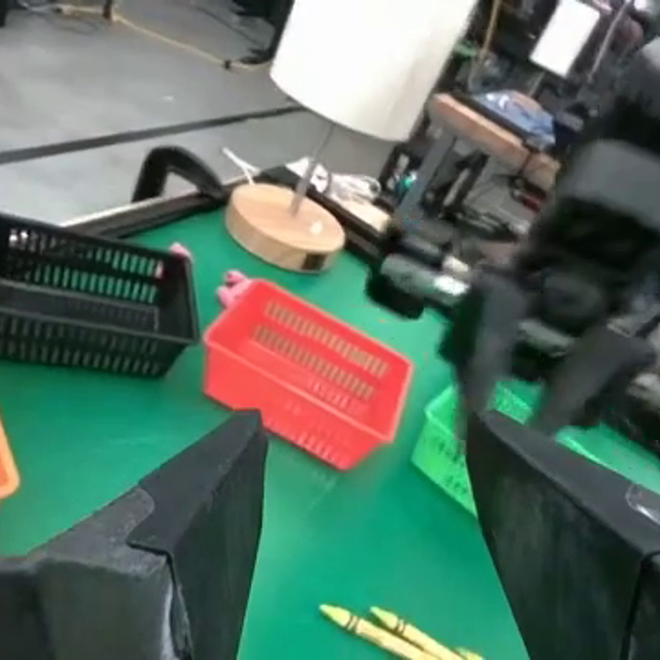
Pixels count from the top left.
Question: Would rotating the camera to the right push the green basket seen at column 439, row 455 further from the centre of view?
Answer: no

Question: If the image were mistakenly rotated 180 degrees, which side of centre would the green basket seen at column 439, row 455 land on, right or left?
Answer: left

